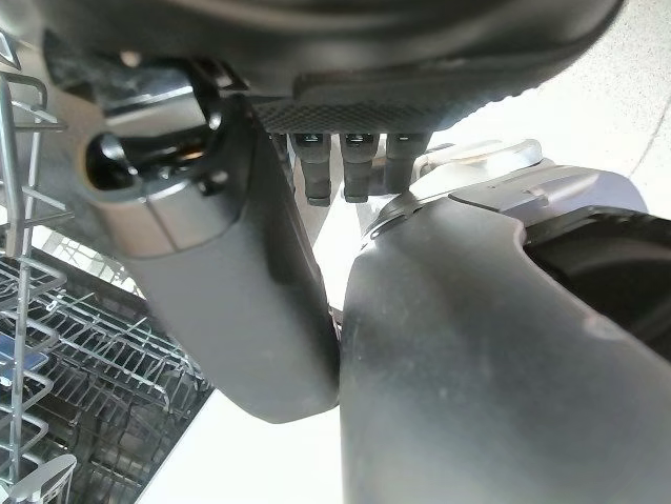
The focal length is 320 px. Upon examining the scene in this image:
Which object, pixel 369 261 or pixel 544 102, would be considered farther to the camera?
pixel 544 102

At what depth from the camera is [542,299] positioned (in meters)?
0.050

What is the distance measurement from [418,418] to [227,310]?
1.53 inches

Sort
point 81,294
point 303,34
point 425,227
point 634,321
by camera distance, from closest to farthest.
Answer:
1. point 303,34
2. point 634,321
3. point 425,227
4. point 81,294

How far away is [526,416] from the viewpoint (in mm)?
40

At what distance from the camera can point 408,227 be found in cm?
11.1

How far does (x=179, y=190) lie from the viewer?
0.151ft

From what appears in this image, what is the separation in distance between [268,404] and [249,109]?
66mm

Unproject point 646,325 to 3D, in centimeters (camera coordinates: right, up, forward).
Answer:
(6.2, -1.5, 6.3)

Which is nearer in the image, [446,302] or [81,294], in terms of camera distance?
[446,302]

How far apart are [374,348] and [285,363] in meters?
0.022

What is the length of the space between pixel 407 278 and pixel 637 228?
5.8cm

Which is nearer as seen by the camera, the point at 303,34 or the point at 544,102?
the point at 303,34

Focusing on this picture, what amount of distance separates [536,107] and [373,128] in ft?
2.144

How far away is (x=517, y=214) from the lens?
0.319ft

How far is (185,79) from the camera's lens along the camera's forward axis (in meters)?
0.045

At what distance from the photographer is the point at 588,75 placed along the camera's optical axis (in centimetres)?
55.9

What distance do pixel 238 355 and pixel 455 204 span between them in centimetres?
8.7

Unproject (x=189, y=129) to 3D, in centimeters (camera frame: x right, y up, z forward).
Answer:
(-2.1, 1.8, 4.7)

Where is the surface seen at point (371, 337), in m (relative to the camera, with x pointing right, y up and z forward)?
(0.008, -0.019, 0.069)

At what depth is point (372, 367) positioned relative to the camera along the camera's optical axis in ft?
0.203

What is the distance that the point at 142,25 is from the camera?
40 mm

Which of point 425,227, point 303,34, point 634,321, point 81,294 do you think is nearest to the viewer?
point 303,34
